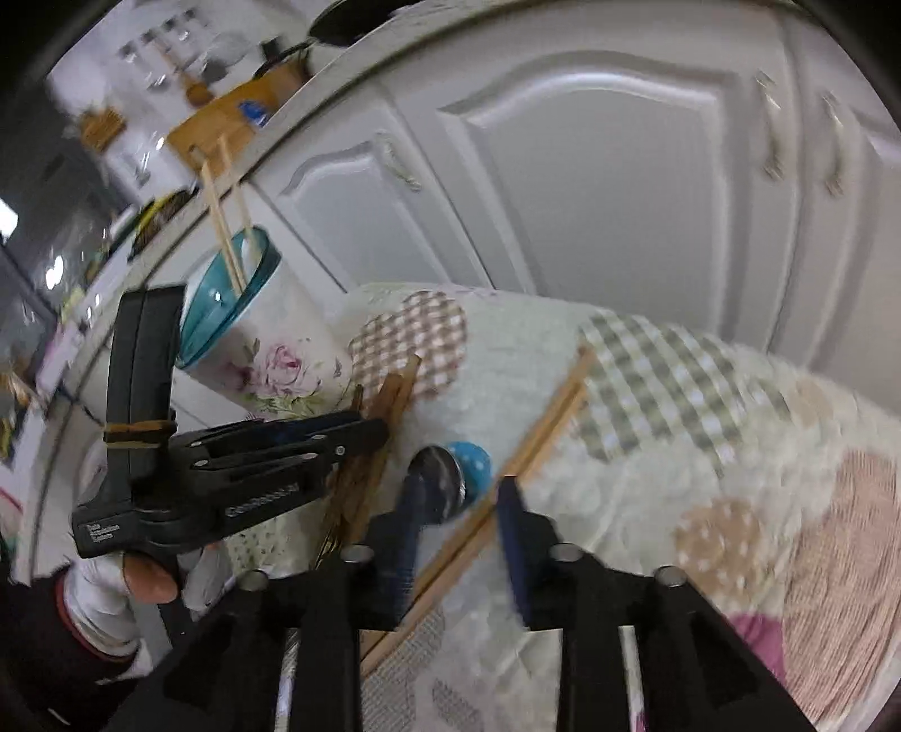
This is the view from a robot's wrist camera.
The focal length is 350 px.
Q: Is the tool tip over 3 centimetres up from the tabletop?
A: yes
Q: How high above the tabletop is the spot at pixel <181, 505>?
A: 11.4 centimetres
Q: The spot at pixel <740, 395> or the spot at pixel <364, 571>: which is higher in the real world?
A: the spot at pixel <364, 571>
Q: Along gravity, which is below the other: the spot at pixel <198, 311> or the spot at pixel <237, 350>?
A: the spot at pixel <237, 350>
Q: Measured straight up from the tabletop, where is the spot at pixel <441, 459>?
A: 1.8 centimetres
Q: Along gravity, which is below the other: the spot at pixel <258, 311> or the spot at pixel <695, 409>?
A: the spot at pixel <695, 409>
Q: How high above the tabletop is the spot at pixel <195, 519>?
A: 10.7 centimetres
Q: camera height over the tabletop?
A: 15.8 centimetres
